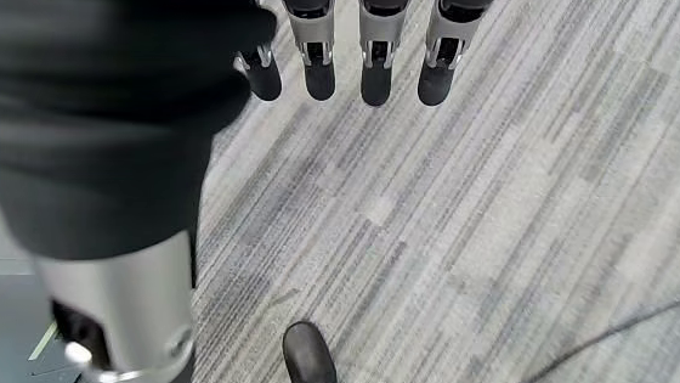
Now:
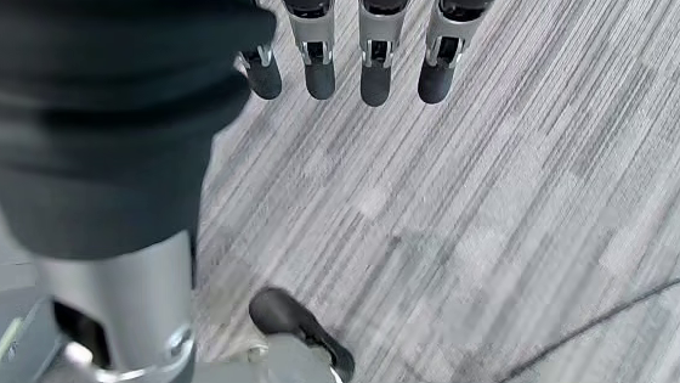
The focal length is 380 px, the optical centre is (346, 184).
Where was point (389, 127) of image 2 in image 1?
[395, 141]
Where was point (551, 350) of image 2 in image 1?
[565, 359]
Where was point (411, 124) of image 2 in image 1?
[416, 138]
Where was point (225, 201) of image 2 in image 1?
[250, 209]
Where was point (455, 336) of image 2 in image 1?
[464, 340]
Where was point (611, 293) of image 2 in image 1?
[630, 300]
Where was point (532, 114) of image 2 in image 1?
[536, 124]
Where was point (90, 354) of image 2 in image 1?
on the gripper
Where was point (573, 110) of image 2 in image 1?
[579, 117]
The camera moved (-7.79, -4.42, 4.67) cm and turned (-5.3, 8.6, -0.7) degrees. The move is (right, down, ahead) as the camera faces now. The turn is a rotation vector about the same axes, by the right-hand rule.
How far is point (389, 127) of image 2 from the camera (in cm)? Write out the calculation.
Same point in image 1: (395, 141)
Lens distortion: small
Without the rotation = (395, 141) rotated by (5.3, -8.6, 0.7) degrees = (339, 106)
Disparity in x = 339 - 389 = -50 px
Pixels from centre = 339 - 346 = -7 px
Depth = (focal length * move right - pixels from centre * move ahead) / disparity = (380 * (-7.79) - (-7) * 4.67) / (-50) = (-2960.2 - (-32.69)) / (-50) = -2927.51 / (-50) = 58.6 cm
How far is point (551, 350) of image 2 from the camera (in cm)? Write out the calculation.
Same point in image 1: (565, 359)
Lens distortion: small
Without the rotation = (565, 359) rotated by (5.3, -8.6, 0.7) degrees = (487, 310)
Disparity in x = 487 - 551 = -64 px
Pixels from centre = 487 - 346 = 141 px
Depth = (focal length * move right - pixels from centre * move ahead) / disparity = (380 * (-7.79) - 141 * 4.67) / (-64) = (-2960.2 - 658.47) / (-64) = -3618.67 / (-64) = 56.5 cm
